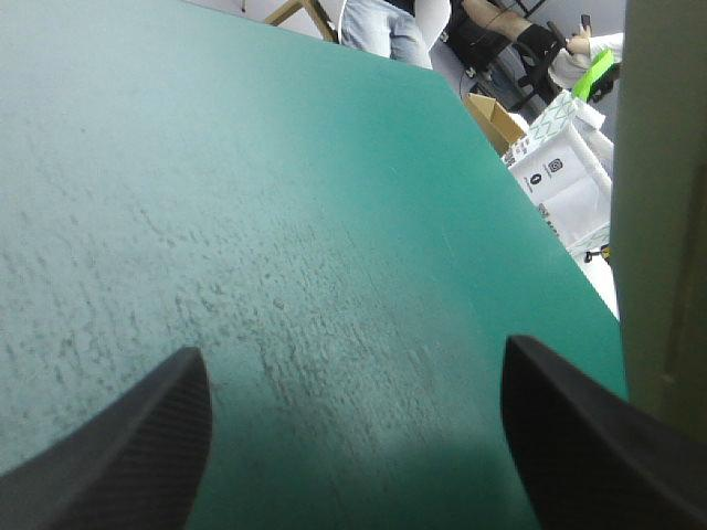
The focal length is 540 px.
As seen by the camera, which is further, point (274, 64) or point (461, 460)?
point (274, 64)

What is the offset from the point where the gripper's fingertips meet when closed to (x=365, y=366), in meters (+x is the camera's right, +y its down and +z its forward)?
(0.011, 0.072, 0.322)

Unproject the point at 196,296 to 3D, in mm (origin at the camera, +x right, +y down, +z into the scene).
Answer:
(-105, 41, 377)

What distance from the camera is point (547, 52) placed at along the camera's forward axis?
3.932 metres

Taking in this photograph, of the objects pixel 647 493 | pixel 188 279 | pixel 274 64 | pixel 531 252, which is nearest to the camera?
pixel 647 493

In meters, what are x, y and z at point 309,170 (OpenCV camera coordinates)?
(-0.040, -0.068, 0.554)

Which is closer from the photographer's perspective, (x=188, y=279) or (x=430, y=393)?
(x=188, y=279)

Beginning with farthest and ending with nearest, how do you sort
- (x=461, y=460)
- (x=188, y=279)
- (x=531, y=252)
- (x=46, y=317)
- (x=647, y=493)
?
(x=531, y=252) → (x=461, y=460) → (x=188, y=279) → (x=46, y=317) → (x=647, y=493)

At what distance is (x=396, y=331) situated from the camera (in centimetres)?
49.2

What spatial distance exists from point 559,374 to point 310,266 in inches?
14.90

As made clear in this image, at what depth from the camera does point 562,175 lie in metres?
1.364

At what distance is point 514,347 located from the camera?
11.2 centimetres

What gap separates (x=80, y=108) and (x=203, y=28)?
21.9 cm

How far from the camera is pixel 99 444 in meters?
0.080

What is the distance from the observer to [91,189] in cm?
37.3

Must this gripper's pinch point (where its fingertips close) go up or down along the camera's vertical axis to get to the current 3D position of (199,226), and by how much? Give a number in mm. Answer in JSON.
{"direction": "up", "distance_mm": 40}

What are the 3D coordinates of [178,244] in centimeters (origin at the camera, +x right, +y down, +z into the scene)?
(-12.2, 0.5, 39.3)

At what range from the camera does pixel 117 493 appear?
0.251 ft

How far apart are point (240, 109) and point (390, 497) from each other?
0.370 meters

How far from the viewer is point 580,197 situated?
1.332 m

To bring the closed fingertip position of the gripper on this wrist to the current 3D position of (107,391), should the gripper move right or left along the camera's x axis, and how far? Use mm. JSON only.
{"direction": "left", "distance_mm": 134}

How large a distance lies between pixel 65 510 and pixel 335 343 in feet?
1.234

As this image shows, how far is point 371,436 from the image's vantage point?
40.2 centimetres

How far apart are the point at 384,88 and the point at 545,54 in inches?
140.70

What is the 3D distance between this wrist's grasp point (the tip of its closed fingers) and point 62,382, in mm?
233

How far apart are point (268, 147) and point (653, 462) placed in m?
0.490

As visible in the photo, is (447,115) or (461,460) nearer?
(461,460)
